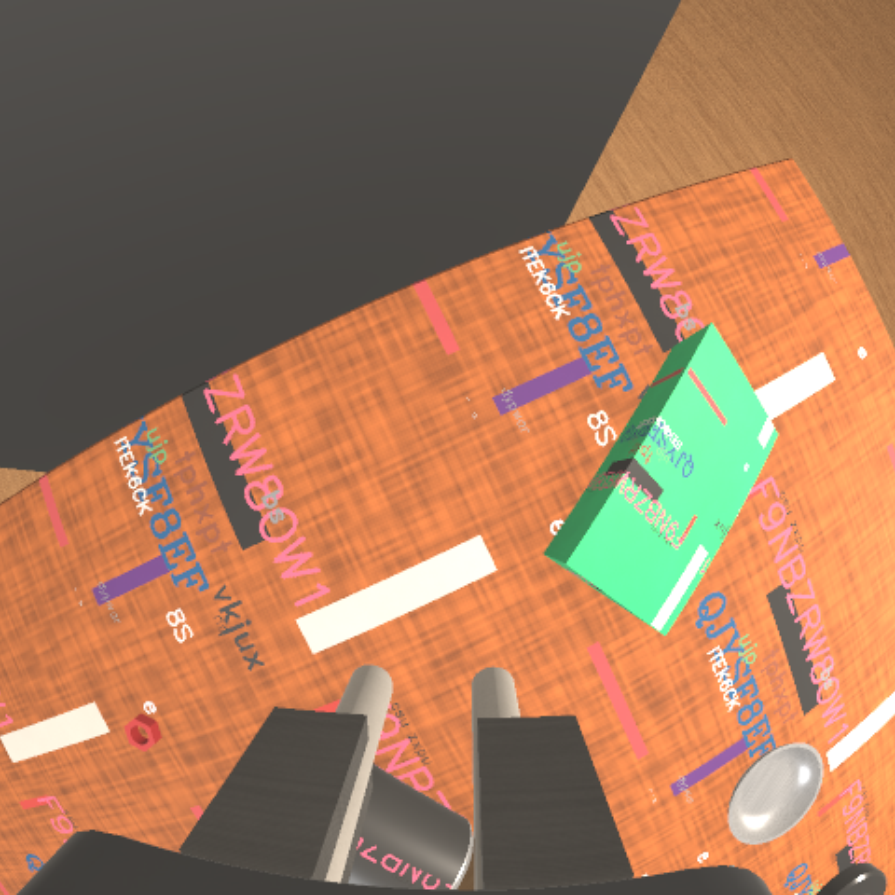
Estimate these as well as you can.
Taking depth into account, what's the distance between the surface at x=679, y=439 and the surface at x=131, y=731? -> 351 mm
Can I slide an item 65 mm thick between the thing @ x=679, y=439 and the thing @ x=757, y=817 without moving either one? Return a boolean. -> True
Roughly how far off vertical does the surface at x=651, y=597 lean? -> 62°
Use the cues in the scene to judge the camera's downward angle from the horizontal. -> 84°
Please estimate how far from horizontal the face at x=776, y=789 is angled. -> 1°
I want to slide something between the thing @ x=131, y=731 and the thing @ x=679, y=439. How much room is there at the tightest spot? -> 250 mm
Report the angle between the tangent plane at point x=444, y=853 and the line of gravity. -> 38°
